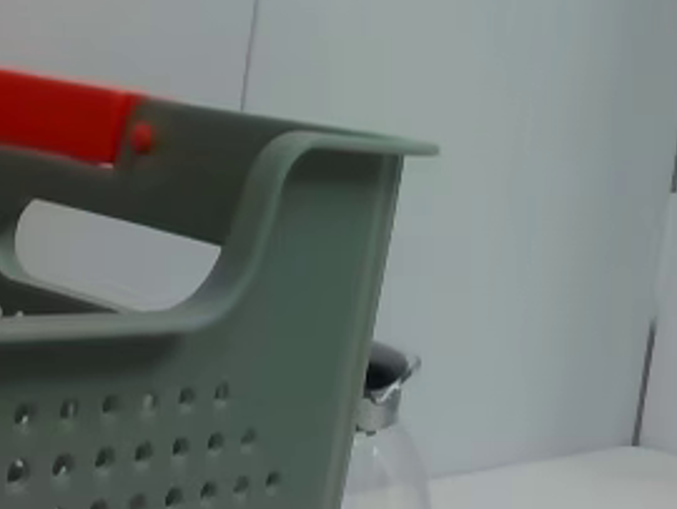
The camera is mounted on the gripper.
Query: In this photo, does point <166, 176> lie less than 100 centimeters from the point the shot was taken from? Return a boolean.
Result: True
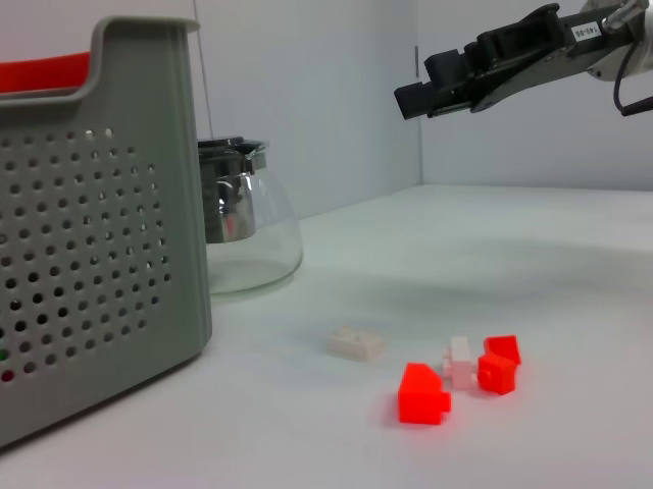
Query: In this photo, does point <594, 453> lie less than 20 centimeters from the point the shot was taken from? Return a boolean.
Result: False
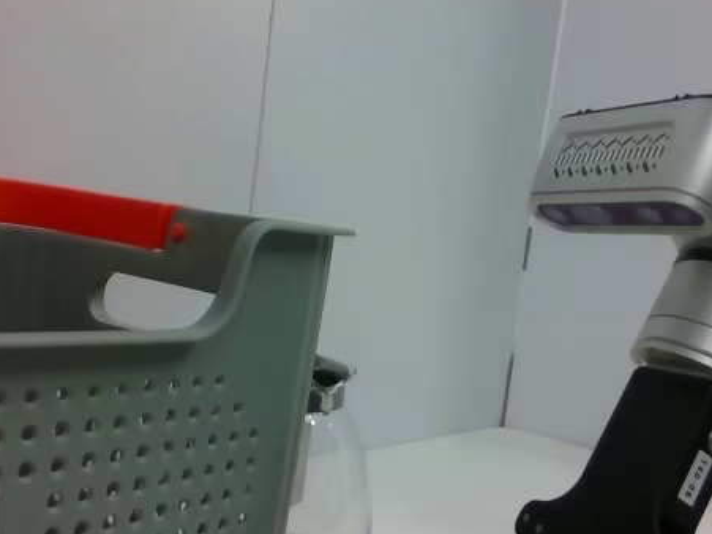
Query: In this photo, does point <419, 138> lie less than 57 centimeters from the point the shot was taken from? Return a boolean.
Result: False
